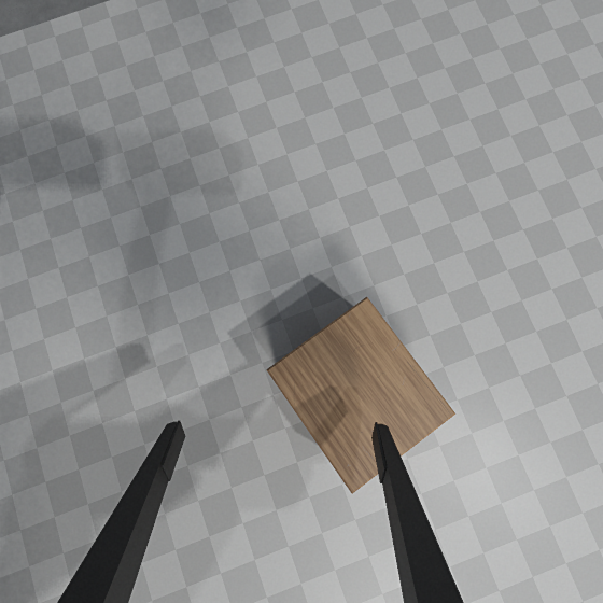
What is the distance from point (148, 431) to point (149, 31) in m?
0.251

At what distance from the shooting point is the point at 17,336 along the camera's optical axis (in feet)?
0.604

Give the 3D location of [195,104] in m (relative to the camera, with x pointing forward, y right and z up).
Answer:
(0.201, -0.067, 0.124)

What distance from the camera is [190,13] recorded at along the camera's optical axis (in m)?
0.209

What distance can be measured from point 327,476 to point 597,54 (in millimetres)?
306

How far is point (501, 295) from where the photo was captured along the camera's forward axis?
18.3 cm

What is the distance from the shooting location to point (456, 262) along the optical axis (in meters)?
0.186

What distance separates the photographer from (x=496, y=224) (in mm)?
188

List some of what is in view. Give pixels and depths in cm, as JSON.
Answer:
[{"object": "block", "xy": [359, 391], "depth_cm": 13.8}]

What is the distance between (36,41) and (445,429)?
13.81 inches

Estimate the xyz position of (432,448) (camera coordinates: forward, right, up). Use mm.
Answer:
(173, 71, -80)

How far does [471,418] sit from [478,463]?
0.024m

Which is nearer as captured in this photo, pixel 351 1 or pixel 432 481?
pixel 432 481

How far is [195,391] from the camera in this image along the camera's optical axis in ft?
0.586

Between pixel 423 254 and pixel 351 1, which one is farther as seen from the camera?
pixel 351 1

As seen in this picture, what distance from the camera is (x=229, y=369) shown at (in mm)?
180

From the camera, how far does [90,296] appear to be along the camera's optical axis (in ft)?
0.611
